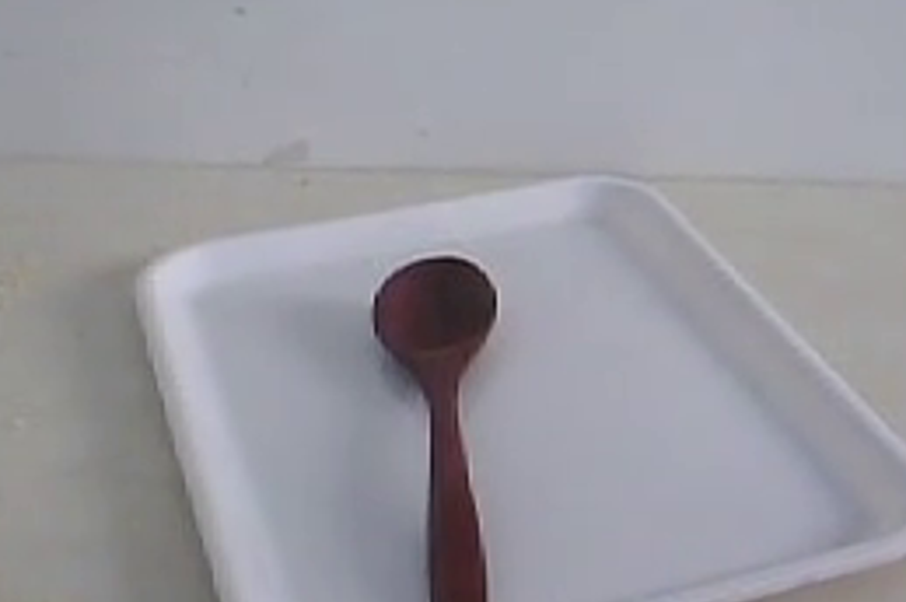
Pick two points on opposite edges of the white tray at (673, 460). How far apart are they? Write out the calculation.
Physical size ≈ 19.4 cm
Edges: (195, 496), (797, 340)
Apparent size = √((797 − 195)² + (496 − 340)²) = 622 px
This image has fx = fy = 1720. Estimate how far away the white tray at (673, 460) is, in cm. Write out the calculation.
Depth = focal length × physical size ÷ apparent size = 1720 × 19.4 ÷ 622 = 53.6 cm
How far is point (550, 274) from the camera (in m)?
0.62
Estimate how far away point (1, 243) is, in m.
0.65
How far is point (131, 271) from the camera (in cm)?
63.2
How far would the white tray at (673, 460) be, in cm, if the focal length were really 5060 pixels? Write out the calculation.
Depth = focal length × physical size ÷ apparent size = 5060 × 19.4 ÷ 622 = 157.8 cm
